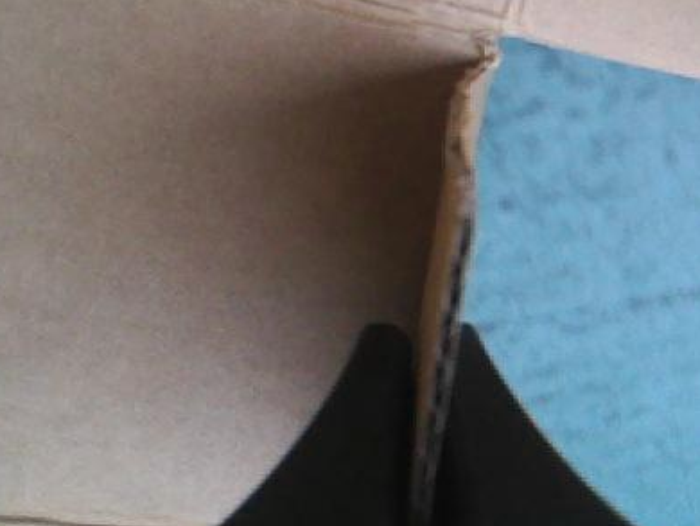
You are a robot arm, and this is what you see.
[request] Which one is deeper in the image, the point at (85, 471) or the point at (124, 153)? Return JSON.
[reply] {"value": "point at (85, 471)"}
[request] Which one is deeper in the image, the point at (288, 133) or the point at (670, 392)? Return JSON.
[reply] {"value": "point at (670, 392)"}
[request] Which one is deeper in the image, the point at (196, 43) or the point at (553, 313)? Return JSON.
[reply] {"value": "point at (553, 313)"}
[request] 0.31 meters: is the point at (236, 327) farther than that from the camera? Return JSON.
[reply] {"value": false}
